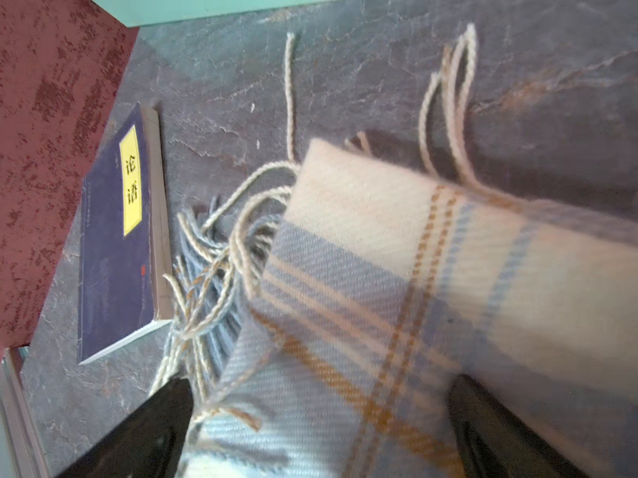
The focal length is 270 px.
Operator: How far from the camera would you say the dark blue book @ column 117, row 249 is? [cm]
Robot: 22.9 cm
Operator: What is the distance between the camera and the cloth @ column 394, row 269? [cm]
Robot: 9.9 cm
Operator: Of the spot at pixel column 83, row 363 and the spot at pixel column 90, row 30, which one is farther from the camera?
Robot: the spot at pixel column 90, row 30
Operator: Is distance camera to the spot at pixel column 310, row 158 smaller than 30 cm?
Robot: yes
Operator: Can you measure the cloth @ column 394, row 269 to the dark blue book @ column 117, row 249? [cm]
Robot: 23.8 cm
